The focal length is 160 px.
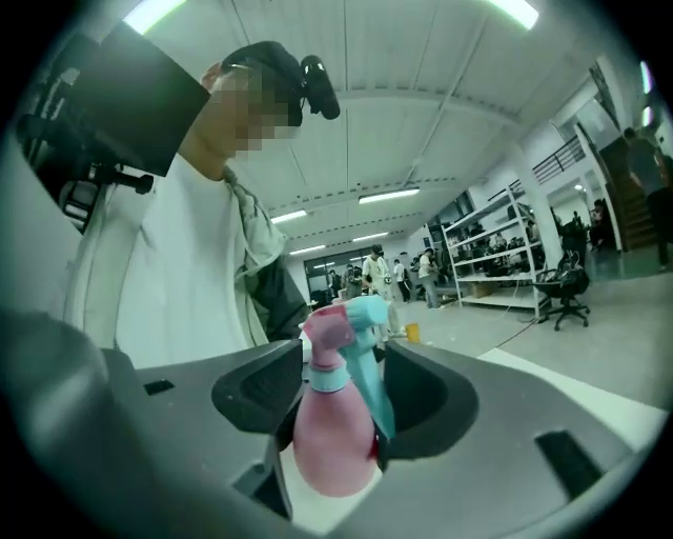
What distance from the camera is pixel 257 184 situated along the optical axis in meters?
2.168

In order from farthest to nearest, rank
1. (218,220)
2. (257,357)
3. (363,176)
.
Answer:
(363,176) → (218,220) → (257,357)

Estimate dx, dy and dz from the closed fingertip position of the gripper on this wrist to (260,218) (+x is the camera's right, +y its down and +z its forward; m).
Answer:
(-0.158, -0.150, 0.195)

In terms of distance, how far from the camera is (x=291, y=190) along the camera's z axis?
2.537 metres

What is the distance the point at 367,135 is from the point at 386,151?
0.456 metres

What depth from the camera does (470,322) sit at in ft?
7.178

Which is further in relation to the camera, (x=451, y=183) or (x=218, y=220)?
(x=451, y=183)

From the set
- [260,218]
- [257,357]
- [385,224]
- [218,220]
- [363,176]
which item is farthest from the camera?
[385,224]

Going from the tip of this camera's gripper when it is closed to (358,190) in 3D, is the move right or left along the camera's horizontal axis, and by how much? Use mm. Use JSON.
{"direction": "right", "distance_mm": 348}

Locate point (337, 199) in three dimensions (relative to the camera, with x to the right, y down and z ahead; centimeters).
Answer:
(-6.8, -129.1, 297.4)

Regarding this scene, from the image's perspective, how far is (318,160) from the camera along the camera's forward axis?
1.995m

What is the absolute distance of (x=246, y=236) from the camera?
28.5 centimetres

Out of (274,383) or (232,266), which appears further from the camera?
(232,266)

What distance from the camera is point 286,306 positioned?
37.2cm

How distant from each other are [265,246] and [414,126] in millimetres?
2413

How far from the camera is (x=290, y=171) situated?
207.5 cm

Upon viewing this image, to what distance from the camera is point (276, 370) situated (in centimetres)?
6.6

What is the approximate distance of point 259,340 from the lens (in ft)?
0.914

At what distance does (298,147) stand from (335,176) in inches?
33.53

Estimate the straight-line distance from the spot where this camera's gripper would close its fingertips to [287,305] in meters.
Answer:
0.298

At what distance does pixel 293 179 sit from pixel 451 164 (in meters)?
2.851

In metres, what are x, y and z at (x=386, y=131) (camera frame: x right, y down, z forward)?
(0.577, -1.694, 1.617)

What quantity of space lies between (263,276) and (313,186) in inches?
104.96

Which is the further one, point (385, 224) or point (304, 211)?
point (385, 224)

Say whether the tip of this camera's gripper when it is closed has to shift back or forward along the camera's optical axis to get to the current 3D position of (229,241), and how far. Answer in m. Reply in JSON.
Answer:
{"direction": "forward", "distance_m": 0.141}

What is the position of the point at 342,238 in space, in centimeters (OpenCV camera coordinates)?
(5.3, -81.9, 472.1)

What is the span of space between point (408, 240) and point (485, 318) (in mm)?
3297
